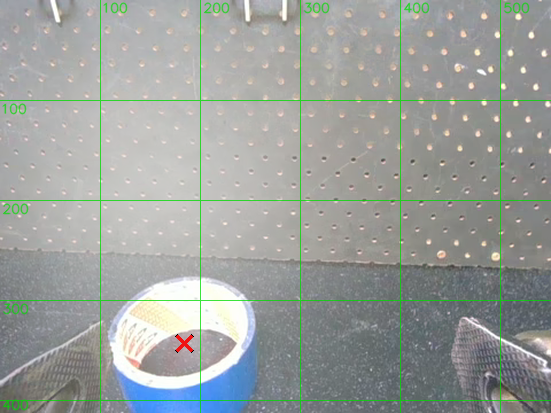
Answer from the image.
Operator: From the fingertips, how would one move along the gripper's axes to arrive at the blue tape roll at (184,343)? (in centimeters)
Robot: 7.5 cm to the left, 14.5 cm down and 12.3 cm forward in the gripper frame.
